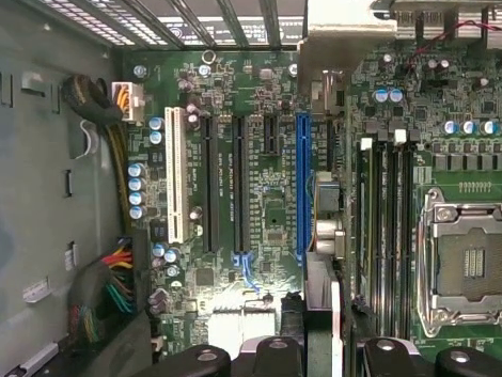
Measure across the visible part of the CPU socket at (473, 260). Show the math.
Physical span ~ 8.3 cm
Endpoints: (473, 203), (473, 324)
Span in pixels = 324 - 203 = 121 px
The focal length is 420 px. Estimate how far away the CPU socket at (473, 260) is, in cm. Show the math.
Depth = focal length * physical span / span in pixels = 420 * 8.3 / 121 = 28.8 cm
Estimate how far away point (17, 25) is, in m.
0.18
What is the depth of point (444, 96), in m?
0.28
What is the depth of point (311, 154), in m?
0.28
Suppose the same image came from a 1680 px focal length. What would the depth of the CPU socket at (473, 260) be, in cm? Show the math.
Depth = focal length * physical span / span in pixels = 1680 * 8.3 / 121 = 115.2 cm
